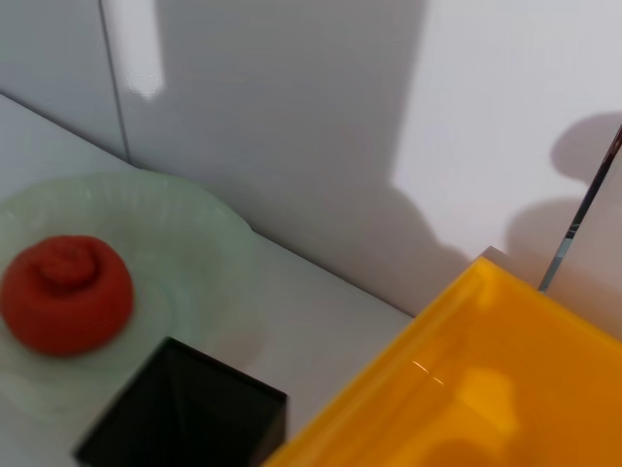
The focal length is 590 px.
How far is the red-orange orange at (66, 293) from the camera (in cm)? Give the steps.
True size ≈ 8.3 cm
Edges: (66, 235), (66, 356)
Size in the image = 356 - 235 = 121 px
Distance = focal length * true size / size in the image = 590 * 8.3 / 121 = 40.5 cm
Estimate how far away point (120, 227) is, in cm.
48.2
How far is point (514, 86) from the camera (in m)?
0.327
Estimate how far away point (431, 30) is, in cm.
33.5
